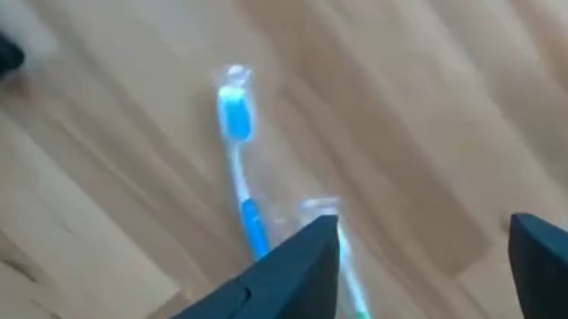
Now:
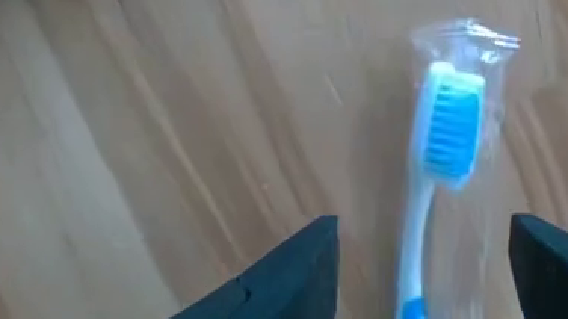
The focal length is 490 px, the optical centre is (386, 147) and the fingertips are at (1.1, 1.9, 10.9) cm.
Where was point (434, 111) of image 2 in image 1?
[226, 109]
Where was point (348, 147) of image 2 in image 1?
[194, 140]
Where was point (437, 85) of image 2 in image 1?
[224, 97]
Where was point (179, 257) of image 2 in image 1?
[131, 222]
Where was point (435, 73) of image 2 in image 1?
[222, 92]
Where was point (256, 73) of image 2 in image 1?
[137, 115]
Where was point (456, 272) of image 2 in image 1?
[265, 184]
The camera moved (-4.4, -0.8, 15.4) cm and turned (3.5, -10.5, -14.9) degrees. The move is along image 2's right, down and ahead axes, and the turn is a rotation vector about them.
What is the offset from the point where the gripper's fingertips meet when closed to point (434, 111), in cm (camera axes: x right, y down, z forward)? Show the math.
In image 1: (226, 109)
Lens distortion: small
Without the rotation = (226, 109) rotated by (-3.5, 10.5, 14.9) degrees = (331, 113)
Shift in x = 331 − 434 = -103 px
Pixels from centre = 331 − 386 = -55 px
Depth = (focal length × move right − pixels from centre × move ahead) / shift = (490 × (-4.4) − (-55) × 15.4) / (-103) = (-2156 − (-847)) / (-103) = -1309 / (-103) = 12.7 cm
Right of the camera = (x − centre x) × depth / focal length = (434 − 386) × 12.7 / 490 = 1.2 cm
Down from the camera = (y − centre y) × depth / focal length = (111 − 147) × 12.7 / 490 = -0.9 cm
Offset = (right, down, depth) − fingertips = (1.2, -0.9, 12.7) − (1.1, 1.9, 10.9) = (0.1, -2.8, 1.8) cm
Between the fingers? no
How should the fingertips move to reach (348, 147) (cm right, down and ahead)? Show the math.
In image 1: (194, 140)
Lens distortion: small
Without the rotation = (194, 140) rotated by (-3.5, 10.5, 14.9) degrees = (295, 134)
Shift in x = 295 − 348 = -53 px
Pixels from centre = 295 − 386 = -91 px
Depth = (focal length × move right − pixels from centre × move ahead) / shift = (490 × (-4.4) − (-91) × 15.4) / (-53) = (-2156 − (-1401.4)) / (-53) = -754.6 / (-53) = 14.2 cm
Right of the camera = (x − centre x) × depth / focal length = (348 − 386) × 14.2 / 490 = -1.1 cm
Down from the camera = (y − centre y) × depth / focal length = (147 − 147) × 14.2 / 490 = 0.0 cm
Offset = (right, down, depth) − fingertips = (-1.1, 0.0, 14.2) − (1.1, 1.9, 10.9) = (-2.2, -1.9, 3.3) cm
Between the fingers? no
